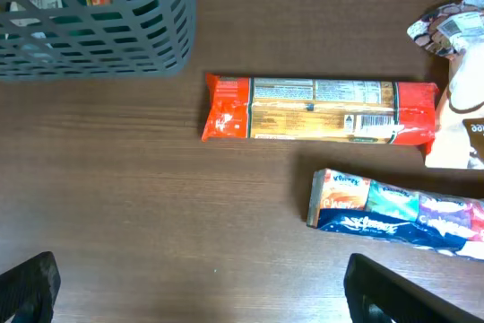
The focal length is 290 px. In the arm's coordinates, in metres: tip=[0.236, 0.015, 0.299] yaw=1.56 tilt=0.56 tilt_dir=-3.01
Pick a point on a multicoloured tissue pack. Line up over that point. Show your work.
Multicoloured tissue pack: at (359, 206)
Where the gripper would land: (223, 214)
Offset right in the image ≈ 0.155 m
Offset up in the image ≈ 0.014 m
Image right, in the arm's axes = (cos(yaw), sin(yaw)) = (cos(1.56), sin(1.56)) = (0.011, 1.000)
Image up, in the arm's axes = (-sin(yaw), cos(yaw)) = (-1.000, 0.011)
Move = offset right × image right + offset up × image up = 0.155 × (0.011, 1.000) + 0.014 × (-1.000, 0.011) = (-0.012, 0.155) m
New position = tip + move = (0.236, 0.015) + (-0.012, 0.155) = (0.224, 0.170) m
Length of the move = √((-0.012)² + 0.155²) = 0.155 m
Lined up before the move (within 0.02 m)? 0.155 ≥ 0.02, so no
